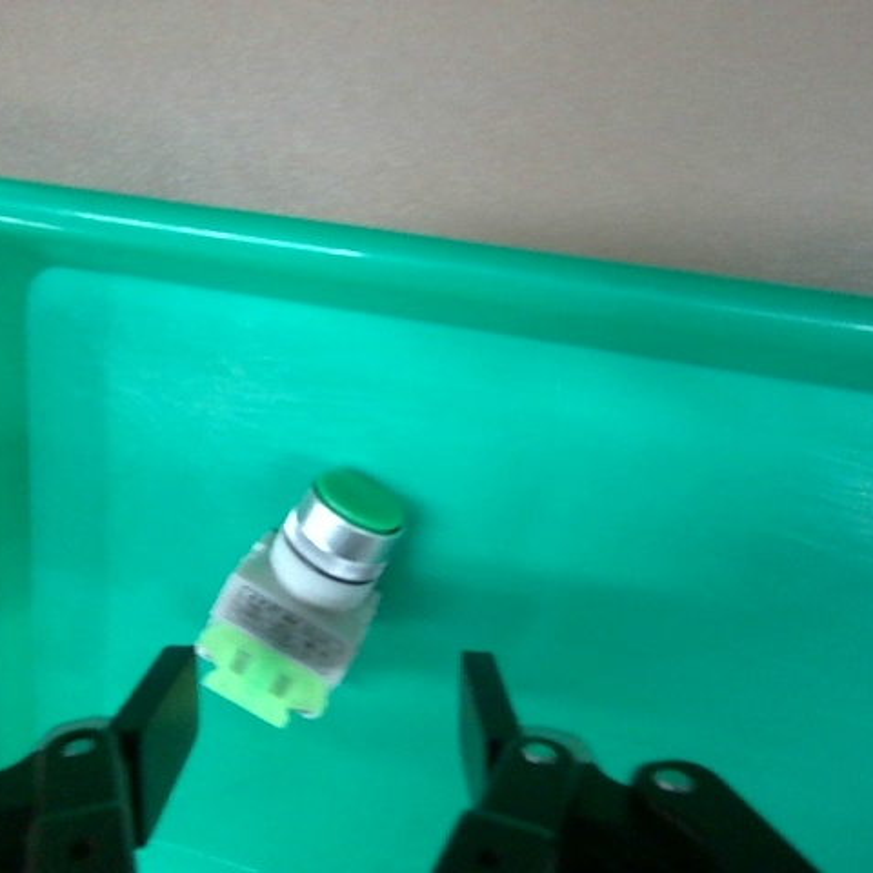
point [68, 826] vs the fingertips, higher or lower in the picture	Lower
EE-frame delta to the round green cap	Right by 0 in, then up by 2 in, then forward by 1 in
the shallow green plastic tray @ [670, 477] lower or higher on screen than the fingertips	Higher
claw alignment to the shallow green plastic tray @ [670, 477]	Right by 3 in, then up by 2 in
